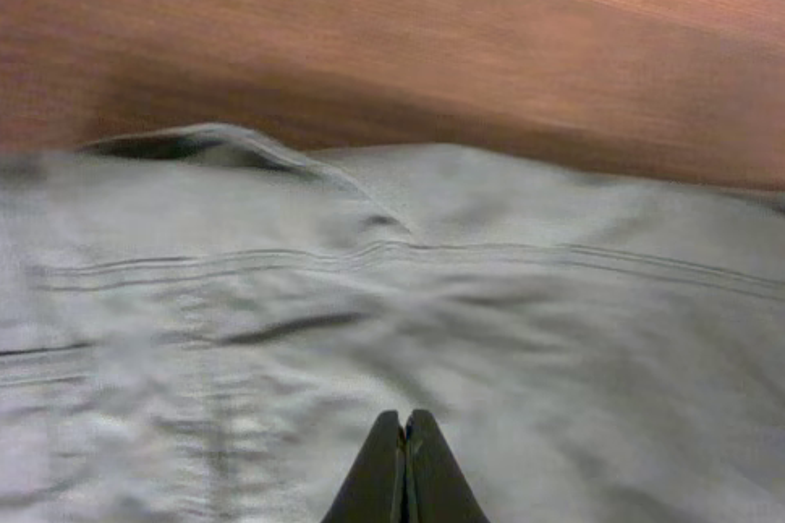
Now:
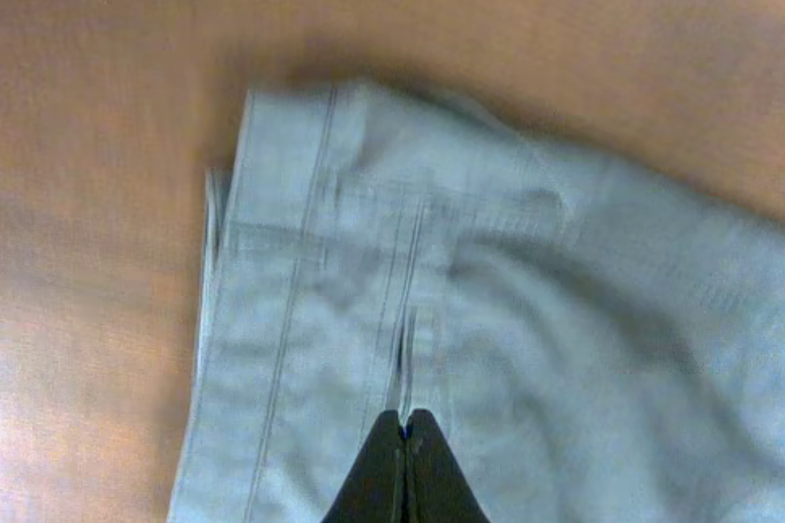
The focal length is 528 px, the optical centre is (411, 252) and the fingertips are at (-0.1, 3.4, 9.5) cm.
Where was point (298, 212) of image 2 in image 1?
[18, 328]
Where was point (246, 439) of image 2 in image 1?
out of view
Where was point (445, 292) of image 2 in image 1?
[264, 365]
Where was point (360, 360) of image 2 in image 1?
[170, 472]
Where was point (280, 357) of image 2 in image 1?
[51, 502]
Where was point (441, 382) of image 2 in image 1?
[279, 483]
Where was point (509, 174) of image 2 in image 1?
[315, 212]
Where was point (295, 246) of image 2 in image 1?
[32, 368]
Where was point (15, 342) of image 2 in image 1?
out of view
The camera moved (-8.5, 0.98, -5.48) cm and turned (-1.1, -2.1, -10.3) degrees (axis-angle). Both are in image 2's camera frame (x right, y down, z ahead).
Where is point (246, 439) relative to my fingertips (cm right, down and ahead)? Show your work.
Match in image 1: out of view, so can't triangulate
Estimated depth ≈ 27.6 cm
Right of the camera = (x - centre x) * depth / focal length = (246 - 411) * 27.6 / 528 = -8.6 cm
Down from the camera = (y - centre y) * depth / focal length = (439 - 252) * 27.6 / 528 = 9.8 cm
Offset = (right, down, depth) - fingertips = (-8.6, 9.8, 27.6) - (-0.1, 3.4, 9.5) = (-8.5, 6.4, 18.1) cm
Between the fingers? no
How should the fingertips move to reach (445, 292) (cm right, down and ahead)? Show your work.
Match in image 1: (264, 365)
Lens distortion: small
Without the rotation = (264, 365) rotated by (1.1, 2.1, 10.3) degrees = (268, 327)
Parallax in x = 268 - 445 = -177 px
Pixels from centre = 268 - 411 = -143 px
Depth = (focal length * move right - pixels from centre * move ahead) / parallax = (528 * (-8.5) - (-143) * (-5.48)) / (-177) = (-4488 - 783.64) / (-177) = -5271.64 / (-177) = 29.8 cm
Right of the camera = (x - centre x) * depth / focal length = (445 - 411) * 29.8 / 528 = 1.9 cm
Down from the camera = (y - centre y) * depth / focal length = (292 - 252) * 29.8 / 528 = 2.3 cm
Offset = (right, down, depth) - fingertips = (1.9, 2.3, 29.8) - (-0.1, 3.4, 9.5) = (2.0, -1.1, 20.3) cm
Between the fingers? no
